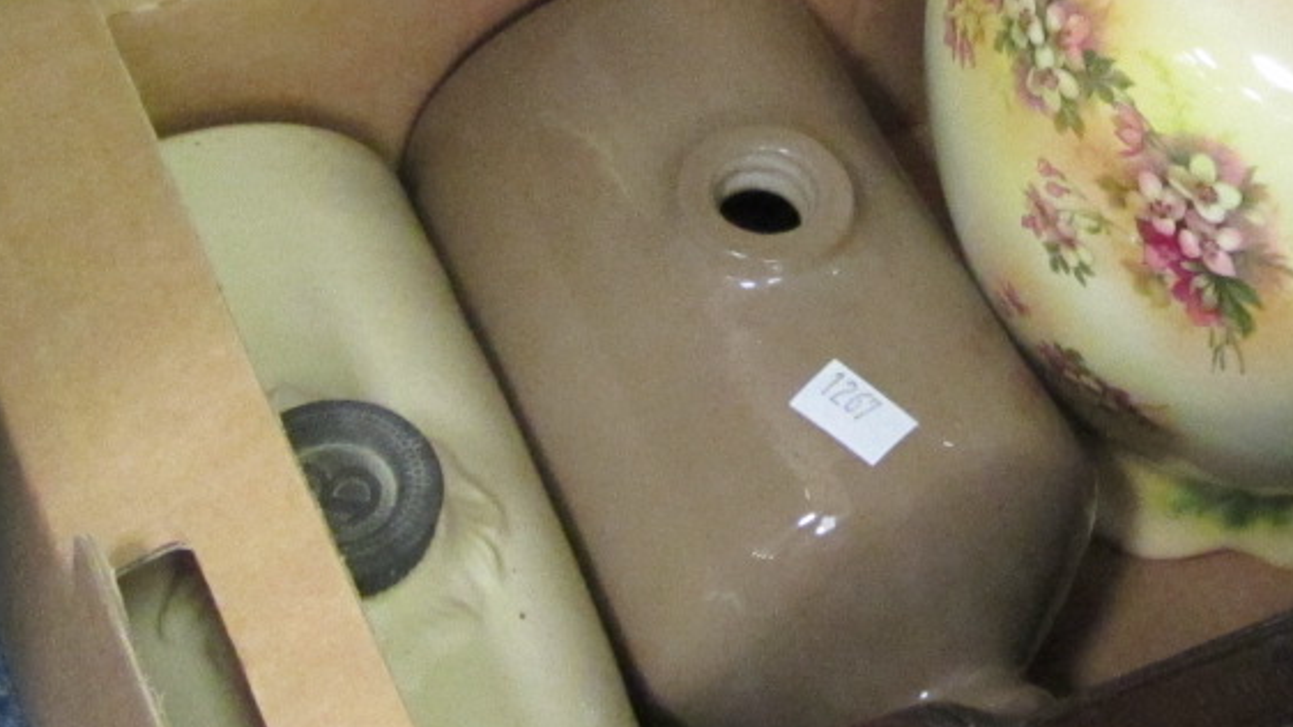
Question: Please work out how wide the brown stoneware hot water bottle @ (748, 362) is. Report lengths in cm.
Answer: I'd estimate 11.6 centimetres.

